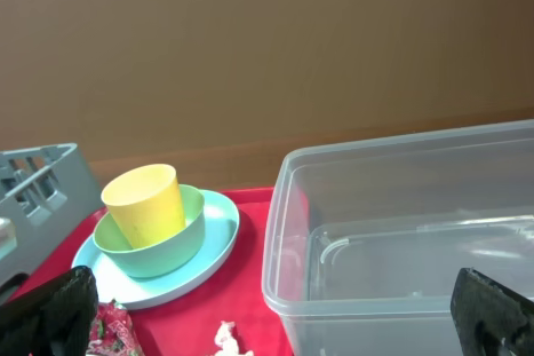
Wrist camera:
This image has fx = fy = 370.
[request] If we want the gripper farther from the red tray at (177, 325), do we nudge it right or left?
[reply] Right
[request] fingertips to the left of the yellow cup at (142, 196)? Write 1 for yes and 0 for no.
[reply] 0
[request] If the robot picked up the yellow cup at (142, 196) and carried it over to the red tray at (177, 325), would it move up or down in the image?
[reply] Down
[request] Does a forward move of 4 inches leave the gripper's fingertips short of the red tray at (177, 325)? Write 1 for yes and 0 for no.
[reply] 1
